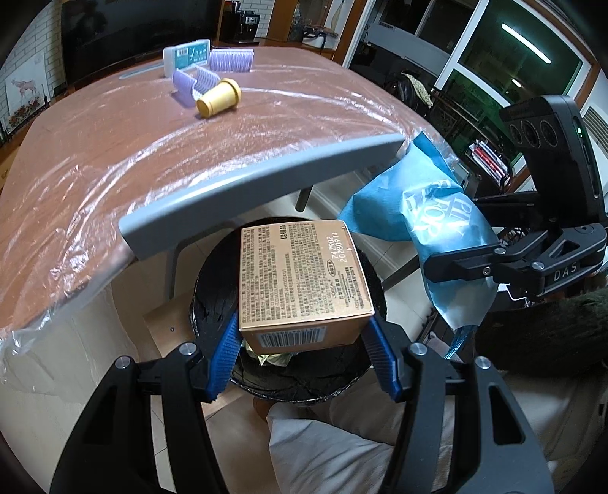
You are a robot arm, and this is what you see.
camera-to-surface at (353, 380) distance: 224 millimeters
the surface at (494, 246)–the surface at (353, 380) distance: 200 millimeters
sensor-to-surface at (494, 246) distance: 99 millimeters
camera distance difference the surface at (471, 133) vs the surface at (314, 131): 1359 millimeters
